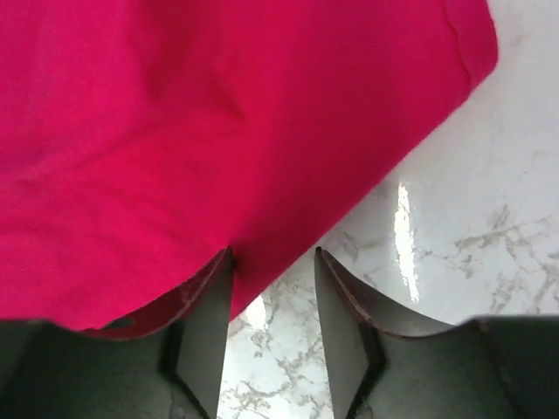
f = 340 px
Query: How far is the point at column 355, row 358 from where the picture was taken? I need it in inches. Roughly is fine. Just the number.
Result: 3
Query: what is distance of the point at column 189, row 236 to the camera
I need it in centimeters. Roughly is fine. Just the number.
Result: 16
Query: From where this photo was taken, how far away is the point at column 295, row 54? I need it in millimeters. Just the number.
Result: 132
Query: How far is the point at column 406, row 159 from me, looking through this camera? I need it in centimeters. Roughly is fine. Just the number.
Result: 14
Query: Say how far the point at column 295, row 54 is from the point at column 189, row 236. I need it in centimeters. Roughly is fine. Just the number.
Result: 9
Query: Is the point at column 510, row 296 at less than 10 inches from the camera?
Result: yes
